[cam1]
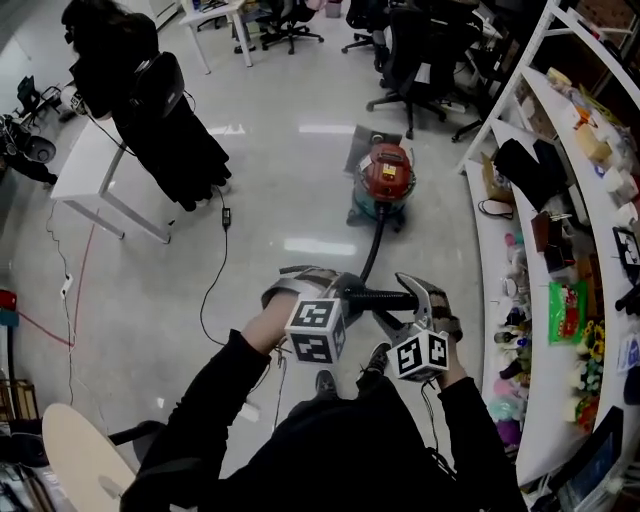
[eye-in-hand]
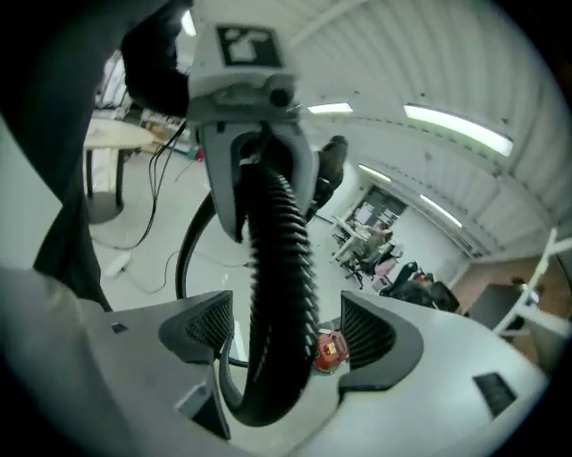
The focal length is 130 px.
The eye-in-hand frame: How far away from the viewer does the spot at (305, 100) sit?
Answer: 2.68 meters.
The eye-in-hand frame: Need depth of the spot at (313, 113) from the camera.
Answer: 3.07 meters.
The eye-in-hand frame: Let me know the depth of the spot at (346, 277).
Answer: 2.47 meters.
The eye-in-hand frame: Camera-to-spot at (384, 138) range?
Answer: 2.31 meters.
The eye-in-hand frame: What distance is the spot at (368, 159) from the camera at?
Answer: 4.00 meters.
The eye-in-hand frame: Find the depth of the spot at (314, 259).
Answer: 2.39 meters.
